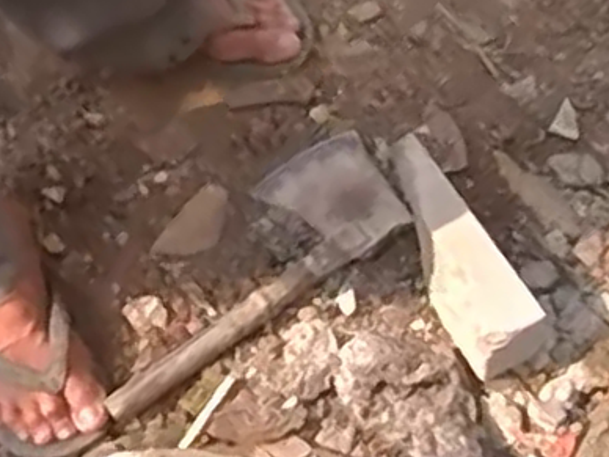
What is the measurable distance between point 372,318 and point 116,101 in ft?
1.056

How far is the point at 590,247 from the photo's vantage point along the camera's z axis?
82.4cm

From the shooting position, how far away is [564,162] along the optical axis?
0.874m

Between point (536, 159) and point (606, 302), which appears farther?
point (536, 159)

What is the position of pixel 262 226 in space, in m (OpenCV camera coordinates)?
(-0.037, -0.001, 0.877)

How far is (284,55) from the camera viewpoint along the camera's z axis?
909mm

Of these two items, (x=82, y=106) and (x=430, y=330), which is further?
(x=82, y=106)

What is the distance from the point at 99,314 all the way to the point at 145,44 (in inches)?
9.64

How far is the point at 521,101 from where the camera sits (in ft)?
2.967

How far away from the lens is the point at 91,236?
2.913 feet

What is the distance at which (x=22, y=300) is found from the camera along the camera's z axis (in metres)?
0.806

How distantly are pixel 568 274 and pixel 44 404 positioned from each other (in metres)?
0.445

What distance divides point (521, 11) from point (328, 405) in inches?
16.82

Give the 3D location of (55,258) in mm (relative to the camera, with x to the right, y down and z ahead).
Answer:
(-220, 26, 883)

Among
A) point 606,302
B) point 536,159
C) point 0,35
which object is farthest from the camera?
point 0,35

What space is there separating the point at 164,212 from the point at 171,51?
0.478 ft

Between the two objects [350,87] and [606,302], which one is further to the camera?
[350,87]

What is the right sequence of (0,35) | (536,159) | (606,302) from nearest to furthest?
1. (606,302)
2. (536,159)
3. (0,35)

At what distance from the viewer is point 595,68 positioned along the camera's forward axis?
0.914 meters

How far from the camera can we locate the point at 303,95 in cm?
90.7

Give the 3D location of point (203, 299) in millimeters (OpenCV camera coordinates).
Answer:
(-87, 61, 858)

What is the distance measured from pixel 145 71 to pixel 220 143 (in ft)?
0.310

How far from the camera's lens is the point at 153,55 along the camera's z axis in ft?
2.950
